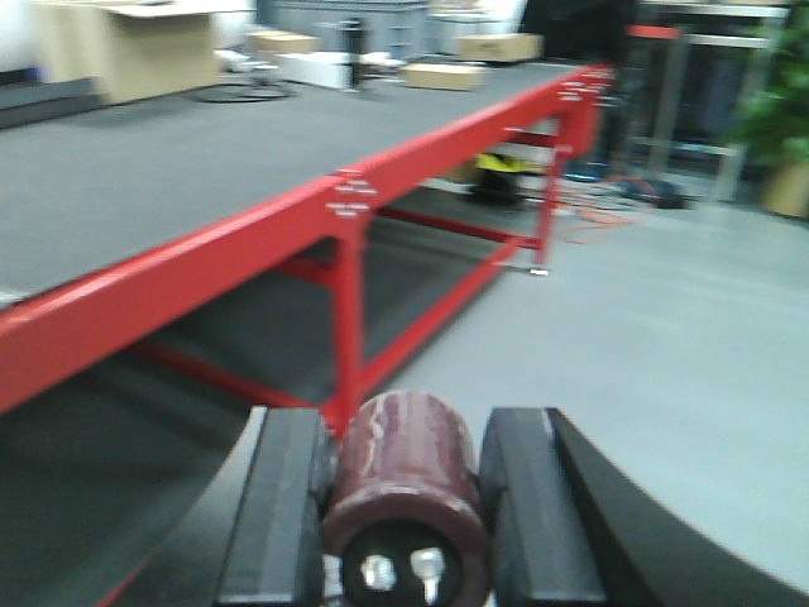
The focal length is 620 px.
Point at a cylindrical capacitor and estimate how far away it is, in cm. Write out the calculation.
Position in the image: (402, 525)
Endpoints: (331, 498), (478, 498)
Size in the image = 478 - 331 = 147 px
Actual size: about 2.5 cm
Distance = focal length * actual size / size in the image = 620 * 2.5 / 147 = 10.5 cm
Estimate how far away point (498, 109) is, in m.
1.715
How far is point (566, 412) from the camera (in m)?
1.719
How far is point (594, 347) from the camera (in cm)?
200.7
